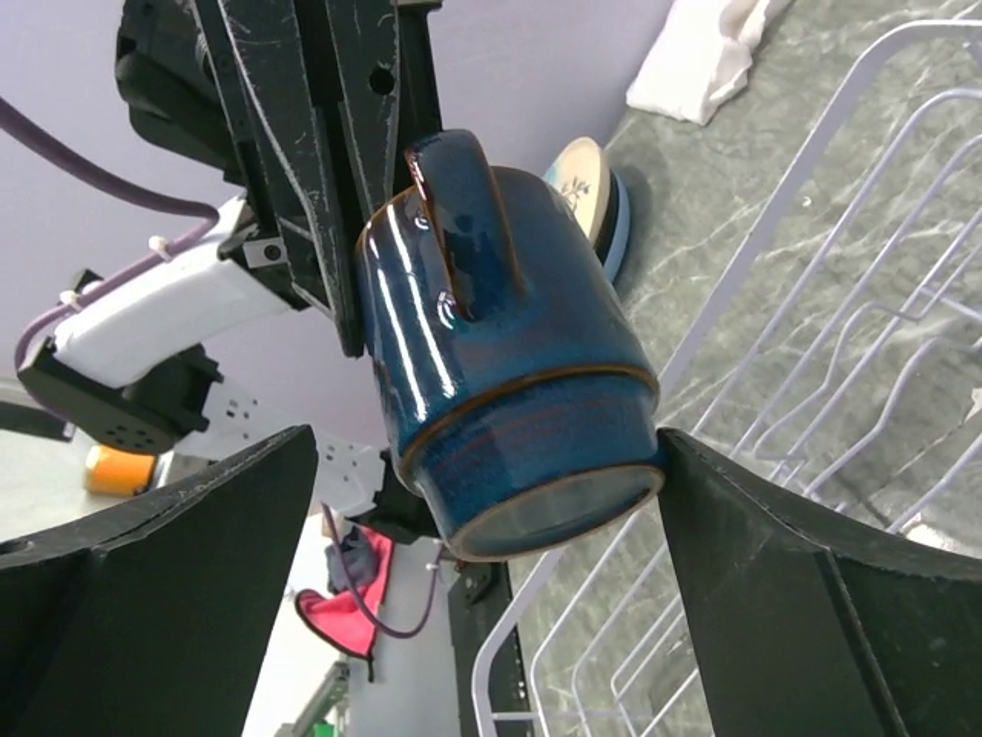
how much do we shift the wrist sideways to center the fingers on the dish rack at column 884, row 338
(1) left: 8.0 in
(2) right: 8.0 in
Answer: (2) right: 8.0 in
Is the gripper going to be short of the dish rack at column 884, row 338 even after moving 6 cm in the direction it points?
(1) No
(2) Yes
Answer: (2) Yes
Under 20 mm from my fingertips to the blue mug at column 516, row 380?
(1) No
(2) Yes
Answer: (1) No
